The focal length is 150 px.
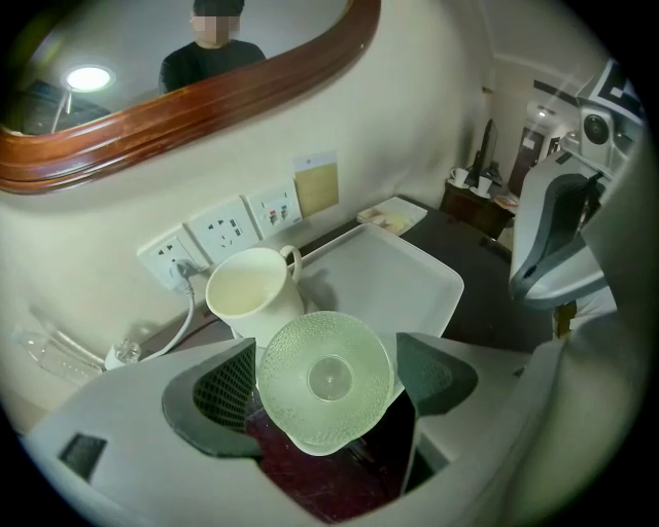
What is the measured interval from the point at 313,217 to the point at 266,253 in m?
0.20

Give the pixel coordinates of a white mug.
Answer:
[251,292]

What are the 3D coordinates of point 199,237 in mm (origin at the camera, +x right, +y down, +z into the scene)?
(-193, -33, 198)

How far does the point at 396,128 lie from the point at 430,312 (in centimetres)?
46.5

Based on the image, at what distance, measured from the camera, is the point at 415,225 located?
363 millimetres

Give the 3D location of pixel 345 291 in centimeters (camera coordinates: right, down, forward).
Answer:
(2.9, 5.0, 23.1)

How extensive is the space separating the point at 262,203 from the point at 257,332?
7.84 inches

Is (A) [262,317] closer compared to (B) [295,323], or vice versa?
(B) [295,323]

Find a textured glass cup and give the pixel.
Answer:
[323, 379]

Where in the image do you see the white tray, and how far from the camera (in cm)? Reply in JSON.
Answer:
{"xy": [391, 284], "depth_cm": 23.6}

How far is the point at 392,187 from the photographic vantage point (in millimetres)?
463

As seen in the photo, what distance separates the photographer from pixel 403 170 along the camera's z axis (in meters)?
0.45

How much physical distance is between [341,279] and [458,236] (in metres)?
0.34

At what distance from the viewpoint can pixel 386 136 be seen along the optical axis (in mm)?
332

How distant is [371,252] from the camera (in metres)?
0.29

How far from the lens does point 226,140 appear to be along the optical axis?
0.16 metres

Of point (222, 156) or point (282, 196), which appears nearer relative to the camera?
point (222, 156)

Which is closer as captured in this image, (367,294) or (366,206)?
(367,294)

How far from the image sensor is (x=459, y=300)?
21.1 centimetres

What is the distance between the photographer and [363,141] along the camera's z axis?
30.2 centimetres
